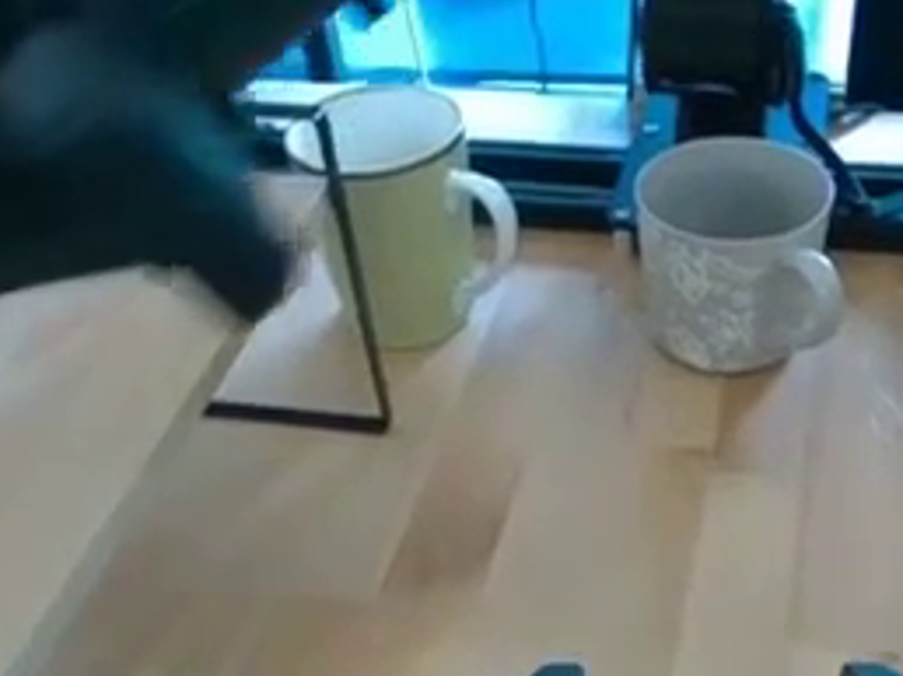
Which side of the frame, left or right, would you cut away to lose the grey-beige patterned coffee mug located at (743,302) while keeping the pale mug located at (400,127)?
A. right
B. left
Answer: A.
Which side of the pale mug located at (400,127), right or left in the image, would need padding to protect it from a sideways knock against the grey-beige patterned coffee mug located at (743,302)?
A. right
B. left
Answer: A.
